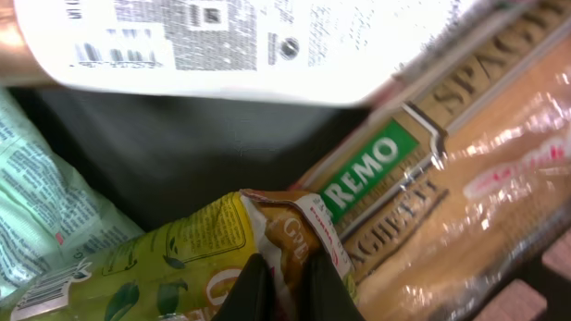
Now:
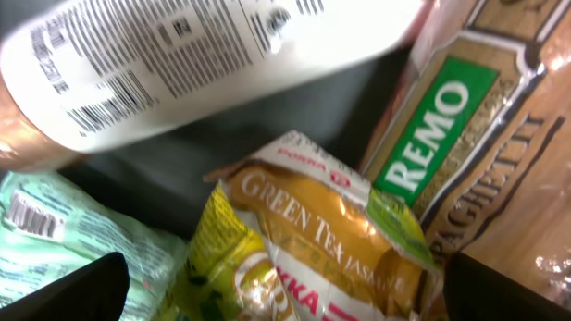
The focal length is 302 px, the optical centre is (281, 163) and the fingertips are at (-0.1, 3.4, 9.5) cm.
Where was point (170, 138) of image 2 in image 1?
[140, 102]
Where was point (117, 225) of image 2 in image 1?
[57, 169]
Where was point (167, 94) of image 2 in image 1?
[171, 63]
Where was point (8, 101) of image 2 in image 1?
[8, 3]
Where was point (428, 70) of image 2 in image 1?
[375, 124]
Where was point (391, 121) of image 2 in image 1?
[338, 152]
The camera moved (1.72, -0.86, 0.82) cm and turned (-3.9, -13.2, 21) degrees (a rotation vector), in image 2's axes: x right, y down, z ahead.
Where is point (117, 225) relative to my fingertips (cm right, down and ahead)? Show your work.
Match in image 1: (57, 169)
Lens distortion: small
Corrected for the turn = (57, 169) rotated by (3.9, 13.2, -21) degrees = (161, 207)
Parallax in x = 161 - 117 = 44 px
Pixels from centre = 161 - 281 = -120 px
Depth = (focal length * move right - pixels from centre * move ahead) / parallax = (302 * 1.72 - (-120) * 0.82) / 44 = (519.44 - (-98.4)) / 44 = 617.84 / 44 = 14.0 cm
Right of the camera = (x - centre x) * depth / focal length = (117 - 281) * 14.0 / 302 = -7.6 cm
Down from the camera = (y - centre y) * depth / focal length = (225 - 163) * 14.0 / 302 = 2.9 cm
From the fingertips = (right, down, depth) - fingertips = (-7.6, 2.9, 14.0) - (-0.1, 3.4, 9.5) = (-7.5, -0.5, 4.5) cm
Between the fingers? no
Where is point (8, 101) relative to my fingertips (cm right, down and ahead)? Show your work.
Match in image 1: (8, 3)
Lens distortion: small
Corrected for the turn = (8, 3) rotated by (3.9, 13.2, -21) degrees = (74, 89)
Parallax in x = 74 - 8 = 66 px
Pixels from centre = 74 - 281 = -207 px
Depth = (focal length * move right - pixels from centre * move ahead) / parallax = (302 * 1.72 - (-207) * 0.82) / 66 = (519.44 - (-169.74)) / 66 = 689.18 / 66 = 10.4 cm
Right of the camera = (x - centre x) * depth / focal length = (8 - 281) * 10.4 / 302 = -9.4 cm
Down from the camera = (y - centre y) * depth / focal length = (101 - 163) * 10.4 / 302 = -2.1 cm
From the fingertips = (right, down, depth) - fingertips = (-9.4, -2.1, 10.4) - (-0.1, 3.4, 9.5) = (-9.3, -5.5, 0.9) cm
Between the fingers? no
